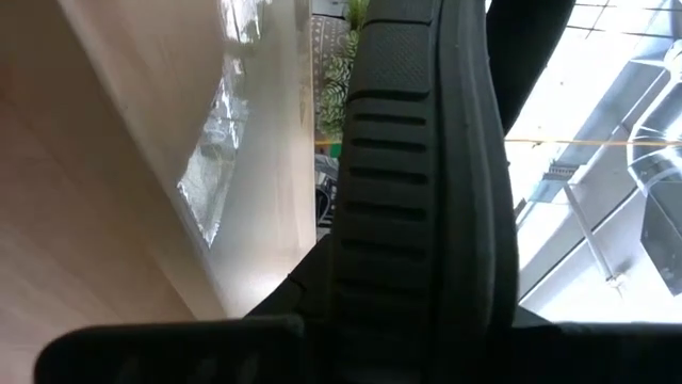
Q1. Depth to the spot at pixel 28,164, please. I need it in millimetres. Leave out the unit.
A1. 86

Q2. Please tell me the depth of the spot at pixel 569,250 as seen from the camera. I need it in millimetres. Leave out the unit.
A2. 3304

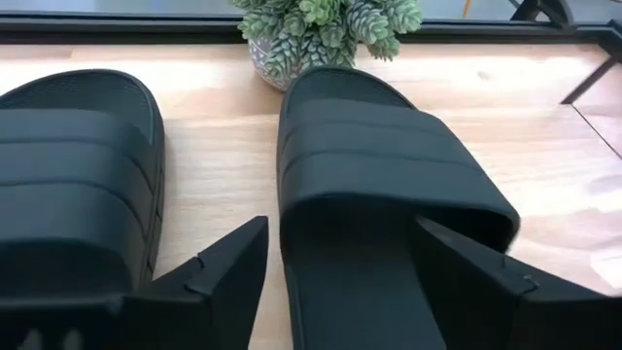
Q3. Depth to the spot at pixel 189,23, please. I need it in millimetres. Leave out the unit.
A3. 288

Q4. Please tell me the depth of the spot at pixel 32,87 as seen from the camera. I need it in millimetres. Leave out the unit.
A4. 152

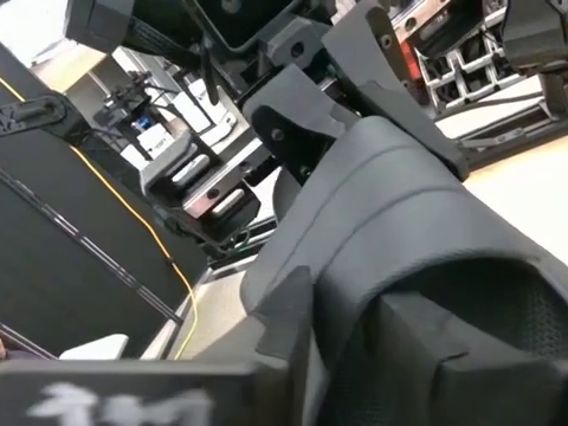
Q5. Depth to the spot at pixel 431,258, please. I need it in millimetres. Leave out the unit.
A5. 89

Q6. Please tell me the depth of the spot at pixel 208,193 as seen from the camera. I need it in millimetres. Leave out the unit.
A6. 184

